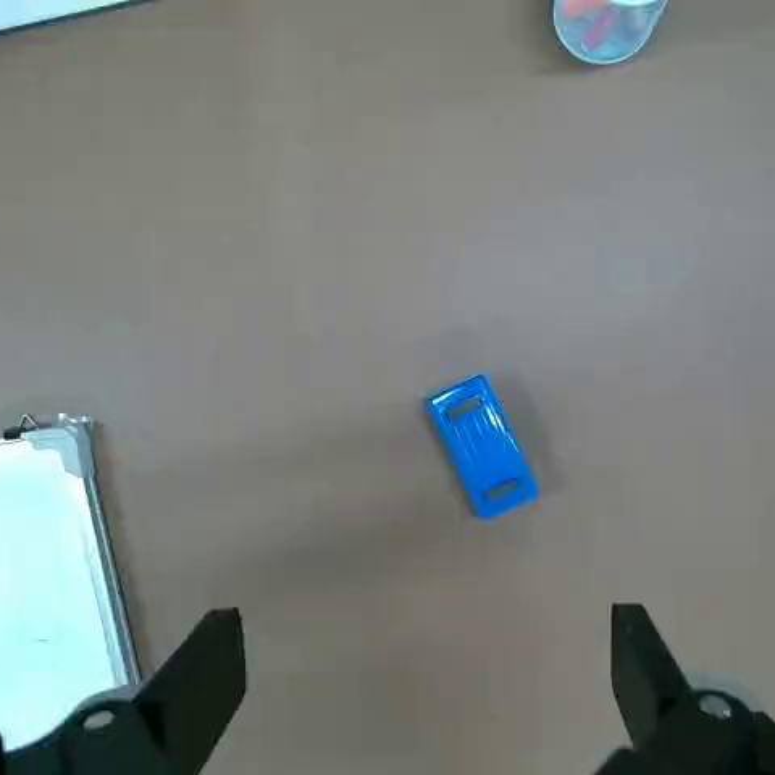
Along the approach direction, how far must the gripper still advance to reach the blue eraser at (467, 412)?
33.6 cm
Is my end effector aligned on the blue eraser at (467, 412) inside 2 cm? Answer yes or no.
Yes
